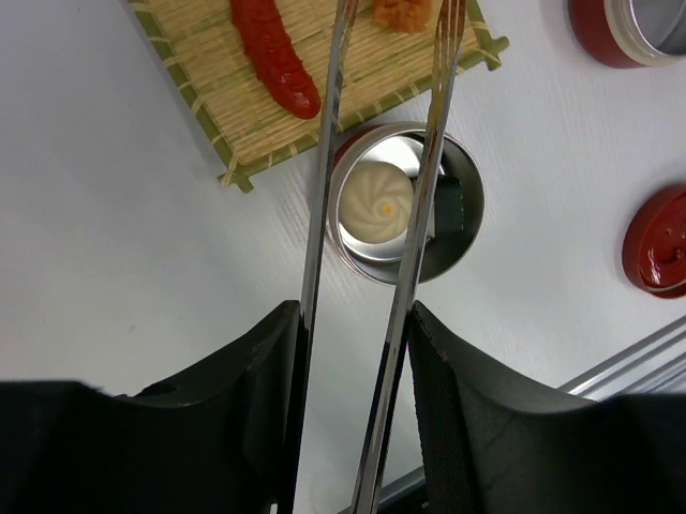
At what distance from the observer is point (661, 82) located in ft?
1.202

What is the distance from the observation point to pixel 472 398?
6.8 centimetres

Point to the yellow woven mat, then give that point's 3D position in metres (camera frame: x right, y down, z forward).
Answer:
[198,54], at (-0.095, -0.130, 0.264)

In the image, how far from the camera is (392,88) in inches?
11.81

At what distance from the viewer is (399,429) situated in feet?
1.342

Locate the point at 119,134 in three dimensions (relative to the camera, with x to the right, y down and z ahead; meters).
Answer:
(-0.151, -0.081, 0.273)

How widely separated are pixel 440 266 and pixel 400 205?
0.182 ft

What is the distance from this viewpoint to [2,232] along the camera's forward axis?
10.73 inches

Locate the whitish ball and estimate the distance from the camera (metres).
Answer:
(375, 203), 0.286 metres

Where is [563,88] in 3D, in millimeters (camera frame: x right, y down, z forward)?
(178, -141, 344)

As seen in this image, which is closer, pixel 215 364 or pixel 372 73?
pixel 215 364

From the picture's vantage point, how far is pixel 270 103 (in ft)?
0.928

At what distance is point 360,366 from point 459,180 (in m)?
0.184

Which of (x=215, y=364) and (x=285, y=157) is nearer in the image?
(x=215, y=364)

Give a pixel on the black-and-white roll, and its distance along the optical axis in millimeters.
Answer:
(450, 203), 296 millimeters

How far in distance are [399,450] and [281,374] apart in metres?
0.352

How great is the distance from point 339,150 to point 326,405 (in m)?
0.225

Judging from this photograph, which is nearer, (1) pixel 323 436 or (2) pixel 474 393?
(2) pixel 474 393

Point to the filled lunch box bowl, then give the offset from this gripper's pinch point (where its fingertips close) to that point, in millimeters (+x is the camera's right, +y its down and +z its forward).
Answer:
(375, 268), offset (20, -11, 174)

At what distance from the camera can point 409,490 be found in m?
0.434

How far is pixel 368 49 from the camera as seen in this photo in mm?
291
